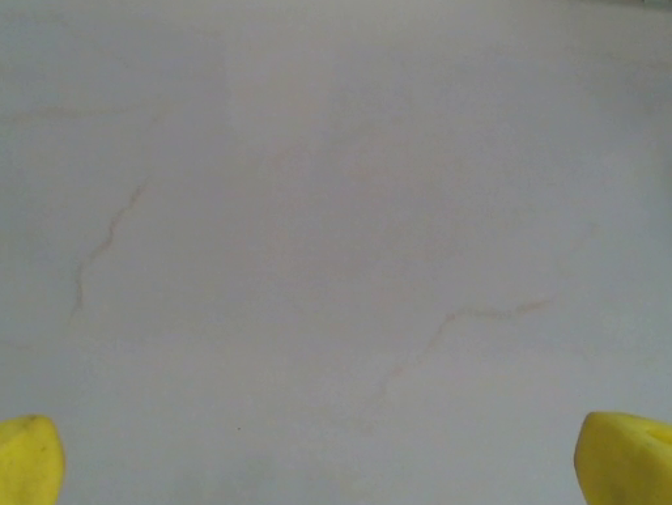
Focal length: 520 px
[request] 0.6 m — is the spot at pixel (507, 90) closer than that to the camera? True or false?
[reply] True
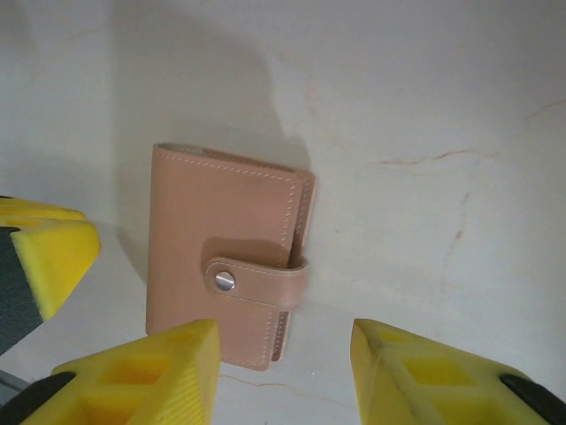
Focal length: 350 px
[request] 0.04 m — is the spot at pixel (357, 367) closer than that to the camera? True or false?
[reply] False
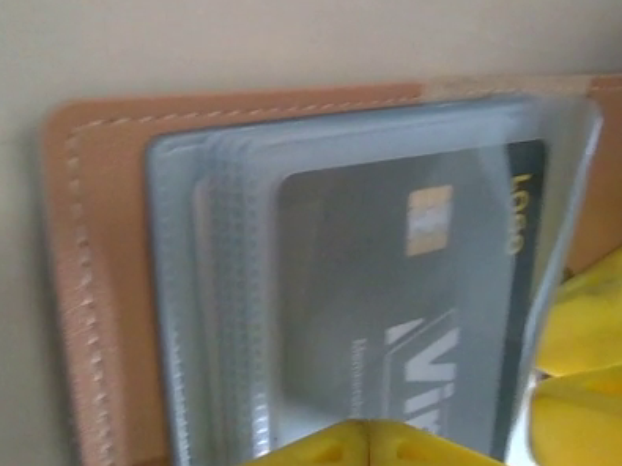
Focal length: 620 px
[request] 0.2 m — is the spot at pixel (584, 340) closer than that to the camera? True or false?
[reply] True
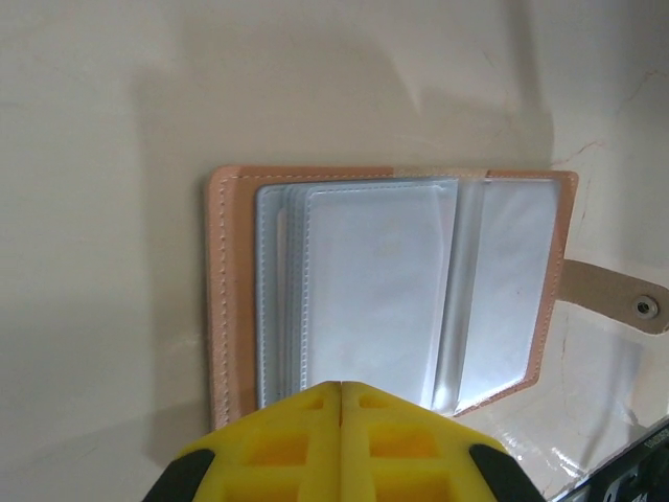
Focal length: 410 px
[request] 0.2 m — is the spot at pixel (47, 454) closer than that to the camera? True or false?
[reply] True
